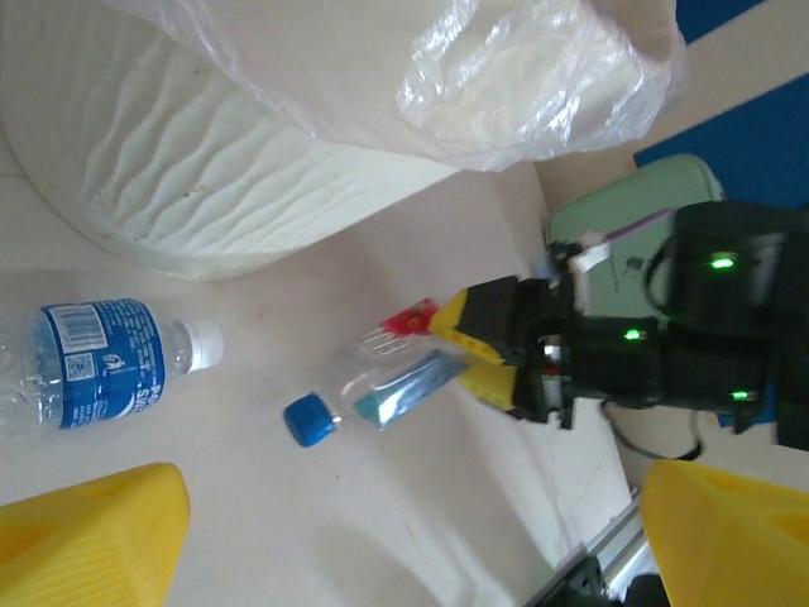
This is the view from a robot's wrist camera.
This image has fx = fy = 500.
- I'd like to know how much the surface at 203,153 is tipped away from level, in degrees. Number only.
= 86
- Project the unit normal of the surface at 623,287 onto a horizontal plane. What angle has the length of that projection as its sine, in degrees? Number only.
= 90
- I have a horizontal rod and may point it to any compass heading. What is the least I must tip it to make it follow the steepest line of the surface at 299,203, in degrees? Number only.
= 85
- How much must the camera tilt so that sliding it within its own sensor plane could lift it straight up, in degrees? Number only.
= 42
